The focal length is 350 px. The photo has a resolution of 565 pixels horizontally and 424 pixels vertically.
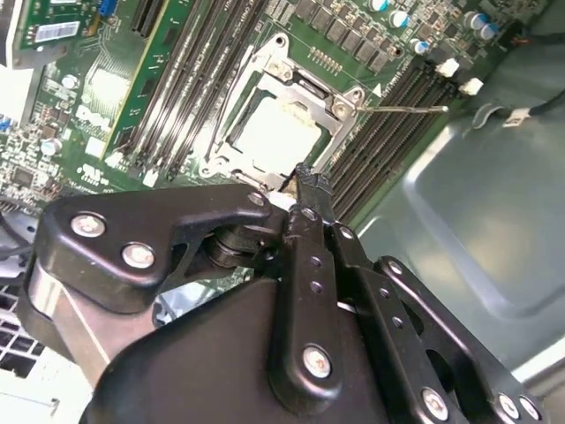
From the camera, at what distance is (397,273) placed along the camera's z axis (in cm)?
11.5

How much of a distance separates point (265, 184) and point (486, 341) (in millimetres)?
152

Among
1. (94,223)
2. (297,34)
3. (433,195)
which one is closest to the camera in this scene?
(94,223)

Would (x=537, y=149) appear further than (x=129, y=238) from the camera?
Yes

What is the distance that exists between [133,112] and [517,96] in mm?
212

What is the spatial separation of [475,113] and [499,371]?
0.172 m

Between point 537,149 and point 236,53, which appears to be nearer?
point 537,149

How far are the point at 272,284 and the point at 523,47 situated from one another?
0.213 m

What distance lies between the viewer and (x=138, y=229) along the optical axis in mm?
75

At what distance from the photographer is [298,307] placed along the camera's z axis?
7.3 cm

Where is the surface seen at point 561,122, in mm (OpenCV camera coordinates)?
(132, -42, 164)

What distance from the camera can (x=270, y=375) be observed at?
0.062m

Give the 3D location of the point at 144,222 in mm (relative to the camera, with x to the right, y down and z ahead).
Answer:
(-30, 3, 78)

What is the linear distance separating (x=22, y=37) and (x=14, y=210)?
17.4 cm

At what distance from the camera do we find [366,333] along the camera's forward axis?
8.3cm

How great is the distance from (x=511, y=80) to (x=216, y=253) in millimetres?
197

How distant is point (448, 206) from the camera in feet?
0.666

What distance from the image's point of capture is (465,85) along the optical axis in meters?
0.200

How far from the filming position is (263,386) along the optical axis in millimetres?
61

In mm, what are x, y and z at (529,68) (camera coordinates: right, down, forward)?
(136, -78, 190)

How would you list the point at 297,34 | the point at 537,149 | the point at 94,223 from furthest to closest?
1. the point at 297,34
2. the point at 537,149
3. the point at 94,223

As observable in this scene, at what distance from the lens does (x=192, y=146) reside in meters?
0.226

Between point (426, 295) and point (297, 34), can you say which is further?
point (297, 34)
